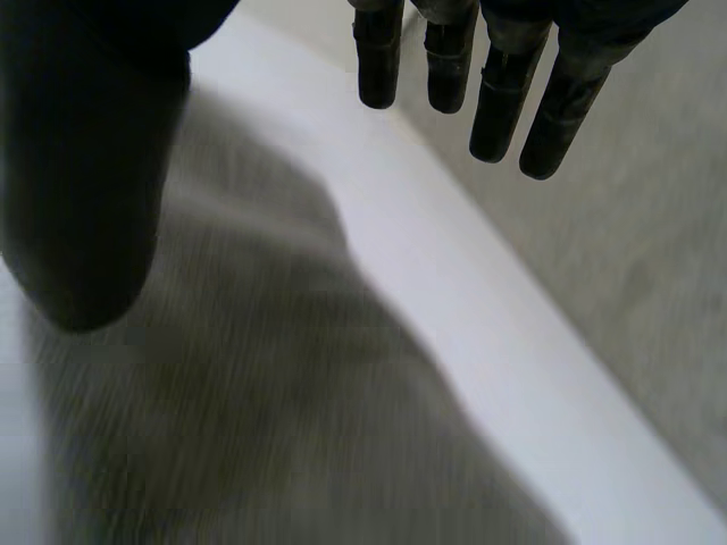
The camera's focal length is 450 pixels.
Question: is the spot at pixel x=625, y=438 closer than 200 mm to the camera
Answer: nope

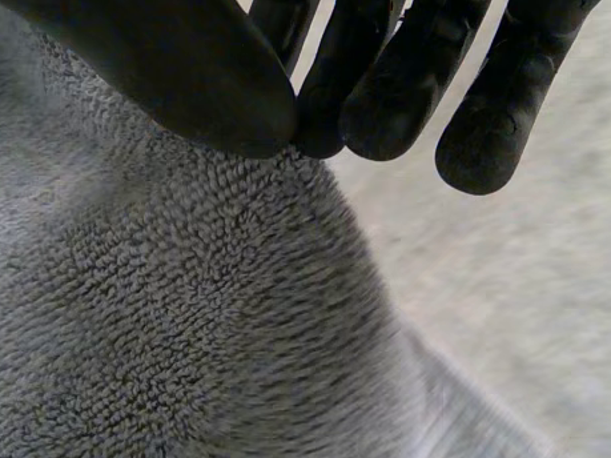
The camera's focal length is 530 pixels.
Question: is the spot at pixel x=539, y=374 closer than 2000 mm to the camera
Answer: yep

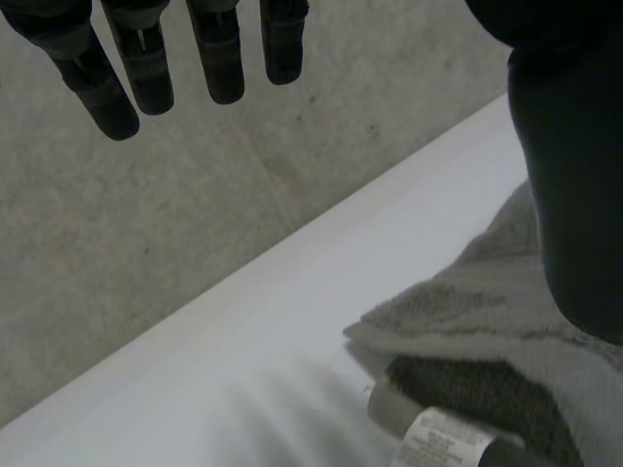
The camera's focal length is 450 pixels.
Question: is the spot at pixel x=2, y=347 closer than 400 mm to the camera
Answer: nope

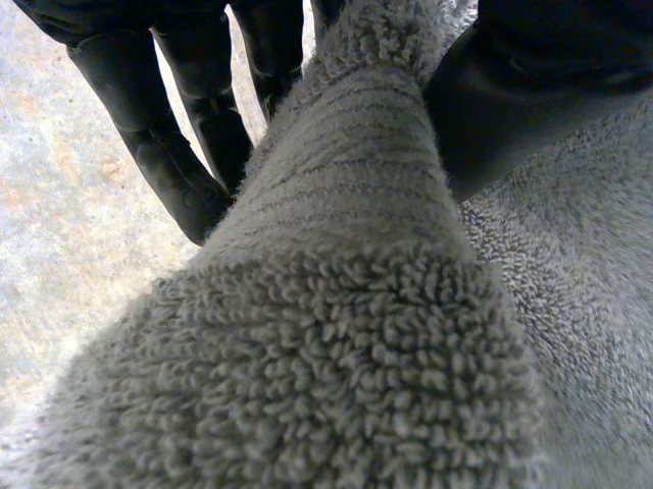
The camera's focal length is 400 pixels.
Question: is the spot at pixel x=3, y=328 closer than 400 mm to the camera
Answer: nope

